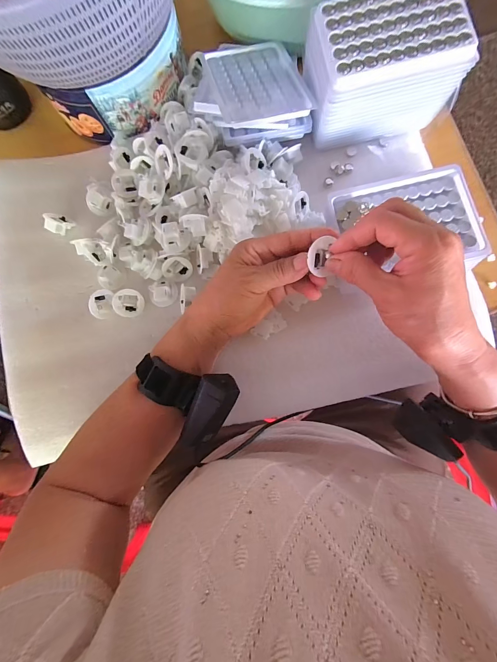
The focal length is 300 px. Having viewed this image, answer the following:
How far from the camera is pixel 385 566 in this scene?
17.6 cm

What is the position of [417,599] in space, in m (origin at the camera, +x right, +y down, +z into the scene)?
(0.093, 0.148, 0.162)

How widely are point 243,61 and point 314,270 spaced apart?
279 millimetres

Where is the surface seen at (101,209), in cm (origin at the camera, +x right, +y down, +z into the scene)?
(-17.6, -14.6, 35.4)

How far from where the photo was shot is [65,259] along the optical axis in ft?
1.175

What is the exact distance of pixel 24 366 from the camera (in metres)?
0.328

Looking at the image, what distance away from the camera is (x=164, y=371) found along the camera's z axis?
26.5 centimetres

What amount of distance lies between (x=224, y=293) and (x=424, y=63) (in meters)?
0.270

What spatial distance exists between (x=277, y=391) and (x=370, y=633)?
7.59 inches

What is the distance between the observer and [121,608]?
16.6 centimetres

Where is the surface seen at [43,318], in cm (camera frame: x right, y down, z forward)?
(-23.7, -1.5, 34.1)

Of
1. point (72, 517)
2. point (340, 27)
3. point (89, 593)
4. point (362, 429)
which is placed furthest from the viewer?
point (362, 429)

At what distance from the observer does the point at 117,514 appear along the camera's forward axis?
273 millimetres

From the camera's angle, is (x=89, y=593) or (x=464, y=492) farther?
(x=464, y=492)

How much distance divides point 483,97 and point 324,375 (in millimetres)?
1463

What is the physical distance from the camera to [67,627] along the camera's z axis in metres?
0.157

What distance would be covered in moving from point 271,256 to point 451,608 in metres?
0.254

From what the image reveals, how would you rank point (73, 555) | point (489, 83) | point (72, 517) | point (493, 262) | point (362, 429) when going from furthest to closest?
1. point (489, 83)
2. point (362, 429)
3. point (493, 262)
4. point (72, 517)
5. point (73, 555)

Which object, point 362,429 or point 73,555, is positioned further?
point 362,429

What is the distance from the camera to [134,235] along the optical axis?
32.3 centimetres

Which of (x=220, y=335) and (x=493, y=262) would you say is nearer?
(x=220, y=335)

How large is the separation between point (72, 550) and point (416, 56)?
483 millimetres

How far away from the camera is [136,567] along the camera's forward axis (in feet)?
0.638
